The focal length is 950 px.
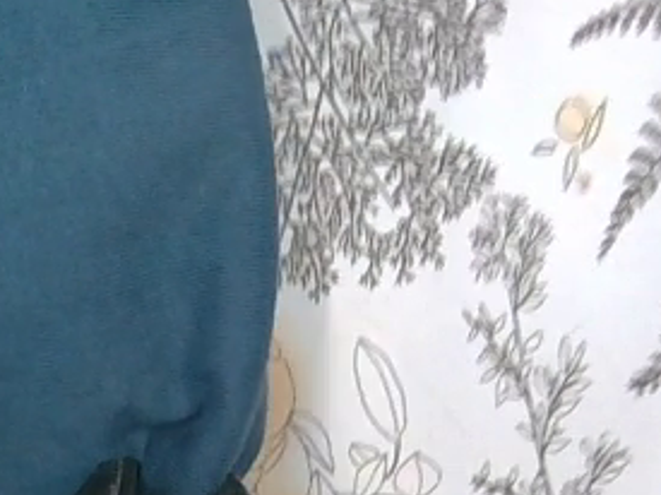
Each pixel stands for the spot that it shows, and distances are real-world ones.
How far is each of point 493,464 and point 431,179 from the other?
0.191 feet

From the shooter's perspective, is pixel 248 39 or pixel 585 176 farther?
pixel 585 176

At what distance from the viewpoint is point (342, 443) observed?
0.181 meters

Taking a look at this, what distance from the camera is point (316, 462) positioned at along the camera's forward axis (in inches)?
7.03

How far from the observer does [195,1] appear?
150mm

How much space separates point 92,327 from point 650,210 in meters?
0.125

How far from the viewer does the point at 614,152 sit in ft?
0.681

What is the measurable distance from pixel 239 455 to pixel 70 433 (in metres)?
0.026

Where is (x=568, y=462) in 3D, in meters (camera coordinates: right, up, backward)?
(0.048, -0.044, -0.198)

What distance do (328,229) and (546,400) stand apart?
58mm

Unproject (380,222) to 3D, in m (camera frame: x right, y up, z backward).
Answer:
(0.009, 0.004, -0.187)

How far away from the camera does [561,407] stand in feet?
0.651

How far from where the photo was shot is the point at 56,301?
0.138 m

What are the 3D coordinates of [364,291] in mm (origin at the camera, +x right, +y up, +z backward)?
(6, -9, -185)

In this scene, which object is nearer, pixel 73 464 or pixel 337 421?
pixel 73 464

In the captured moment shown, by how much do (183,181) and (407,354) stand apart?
6.4 centimetres

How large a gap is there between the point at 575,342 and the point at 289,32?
8.4 centimetres

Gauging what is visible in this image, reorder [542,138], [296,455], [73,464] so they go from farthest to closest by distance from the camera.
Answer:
[542,138]
[296,455]
[73,464]

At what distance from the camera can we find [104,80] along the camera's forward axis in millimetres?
143

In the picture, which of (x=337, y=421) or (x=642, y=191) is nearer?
(x=337, y=421)

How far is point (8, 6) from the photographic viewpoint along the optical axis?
0.141 metres

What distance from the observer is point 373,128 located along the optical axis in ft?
0.618

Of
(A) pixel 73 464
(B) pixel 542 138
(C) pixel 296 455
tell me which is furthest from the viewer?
(B) pixel 542 138
